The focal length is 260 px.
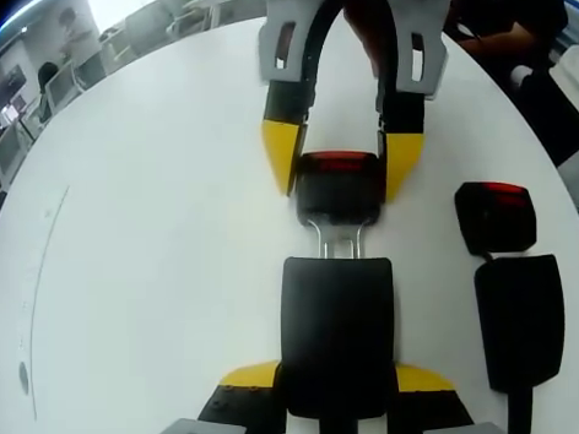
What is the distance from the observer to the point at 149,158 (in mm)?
223

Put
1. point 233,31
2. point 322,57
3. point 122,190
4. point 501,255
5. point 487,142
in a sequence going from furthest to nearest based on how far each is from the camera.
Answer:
point 233,31
point 322,57
point 122,190
point 487,142
point 501,255

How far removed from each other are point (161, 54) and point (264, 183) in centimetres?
48.1

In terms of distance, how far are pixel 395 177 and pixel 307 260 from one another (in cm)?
7.4

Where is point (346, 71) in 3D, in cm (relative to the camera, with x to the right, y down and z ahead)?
(5.6, -16.1, 24.8)

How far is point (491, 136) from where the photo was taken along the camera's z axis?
17.8cm

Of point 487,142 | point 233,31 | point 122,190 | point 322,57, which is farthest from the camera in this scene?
point 233,31

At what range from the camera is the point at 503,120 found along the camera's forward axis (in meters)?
0.188

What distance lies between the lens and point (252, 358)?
4.89 inches

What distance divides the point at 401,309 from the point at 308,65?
0.143m

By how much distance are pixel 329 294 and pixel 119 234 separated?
18.1 centimetres

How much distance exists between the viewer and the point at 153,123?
25.7 cm

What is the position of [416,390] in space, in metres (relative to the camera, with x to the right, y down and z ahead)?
(0.042, 0.061, 0.068)

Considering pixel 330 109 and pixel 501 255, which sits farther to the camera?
pixel 330 109

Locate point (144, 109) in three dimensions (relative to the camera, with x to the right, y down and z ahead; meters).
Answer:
(-0.197, -0.143, 0.284)

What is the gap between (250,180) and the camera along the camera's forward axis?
0.184 m

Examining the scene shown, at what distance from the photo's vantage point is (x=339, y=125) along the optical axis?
0.200 meters

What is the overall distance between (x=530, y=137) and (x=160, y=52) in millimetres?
664

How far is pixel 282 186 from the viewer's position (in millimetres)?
161

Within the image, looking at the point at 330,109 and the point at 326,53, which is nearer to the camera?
the point at 330,109

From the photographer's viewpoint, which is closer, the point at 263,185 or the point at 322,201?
the point at 322,201

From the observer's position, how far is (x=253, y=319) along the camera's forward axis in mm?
135

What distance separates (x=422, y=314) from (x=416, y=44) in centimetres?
14.8
